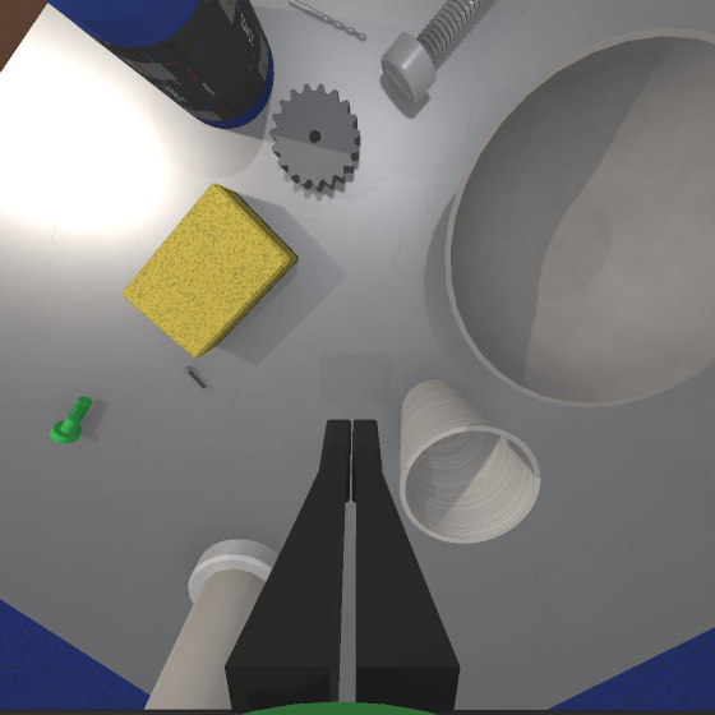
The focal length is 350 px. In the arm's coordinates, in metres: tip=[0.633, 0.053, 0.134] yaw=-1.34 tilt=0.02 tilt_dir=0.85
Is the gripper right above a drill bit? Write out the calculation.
Drill bit: pixel (326, 18)
Going straight down, the gripper lands at: (357, 337)
Error right in the picture ≈ -0.019 m
Error up in the picture ≈ 0.194 m
Picture right, in the arm's axes = (cos(yaw), sin(yaw)) = (cos(-1.34), sin(-1.34)) = (0.229, -0.973)
Picture up, in the arm's axes = (-sin(yaw), cos(yaw)) = (0.973, 0.229)
Move = error right × picture right + error up × picture up = -0.019 × (0.229, -0.973) + 0.194 × (0.973, 0.229) = (0.184, 0.063) m
Goal = tip + move = (0.633, 0.053) + (0.184, 0.063) = (0.817, 0.116) m
Distance to move = √(0.184² + 0.063²) = 0.194 m
Lined up (within 0.02 m)? 0.194 ≥ 0.02, so no
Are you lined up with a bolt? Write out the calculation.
Bolt: pixel (194, 377)
Going straight down, the gripper lands at: (357, 337)
Error right in the picture ≈ -0.126 m
Error up in the picture ≈ -0.032 m
Picture right, in the arm's axes = (cos(yaw), sin(yaw)) = (cos(-1.34), sin(-1.34)) = (0.229, -0.973)
Picture up, in the arm's axes = (-sin(yaw), cos(yaw)) = (0.973, 0.229)
Move = error right × picture right + error up × picture up = -0.126 × (0.229, -0.973) + (-0.032) × (0.973, 0.229) = (-0.060, 0.115) m
Goal = tip + move = (0.633, 0.053) + (-0.060, 0.115) = (0.573, 0.168) m
Distance to move = √((-0.060)² + 0.115²) = 0.130 m
Lined up (within 0.02 m)? 0.130 ≥ 0.02, so no
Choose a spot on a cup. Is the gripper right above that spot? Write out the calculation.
Cup: pixel (461, 466)
Going straight down, the gripper lands at: (357, 337)
Error right in the picture ≈ 0.077 m
Error up in the picture ≈ -0.085 m
Picture right, in the arm's axes = (cos(yaw), sin(yaw)) = (cos(-1.34), sin(-1.34)) = (0.229, -0.973)
Picture up, in the arm's axes = (-sin(yaw), cos(yaw)) = (0.973, 0.229)
Move = error right × picture right + error up × picture up = 0.077 × (0.229, -0.973) + (-0.085) × (0.973, 0.229) = (-0.065, -0.094) m
Goal = tip + move = (0.633, 0.053) + (-0.065, -0.094) = (0.568, -0.041) m
Distance to move = √((-0.065)² + (-0.094)²) = 0.114 m
Lined up (within 0.02 m)? 0.114 ≥ 0.02, so no
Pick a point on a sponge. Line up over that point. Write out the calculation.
Sponge: pixel (210, 271)
Going straight down, the gripper lands at: (357, 337)
Error right in the picture ≈ -0.091 m
Error up in the picture ≈ 0.050 m
Picture right, in the arm's axes = (cos(yaw), sin(yaw)) = (cos(-1.34), sin(-1.34)) = (0.229, -0.973)
Picture up, in the arm's axes = (-sin(yaw), cos(yaw)) = (0.973, 0.229)
Move = error right × picture right + error up × picture up = -0.091 × (0.229, -0.973) + 0.050 × (0.973, 0.229) = (0.028, 0.100) m
Goal = tip + move = (0.633, 0.053) + (0.028, 0.100) = (0.661, 0.153) m
Distance to move = √(0.028² + 0.100²) = 0.104 m
Lined up already (within 0.02 m)? 0.104 ≥ 0.02, so no
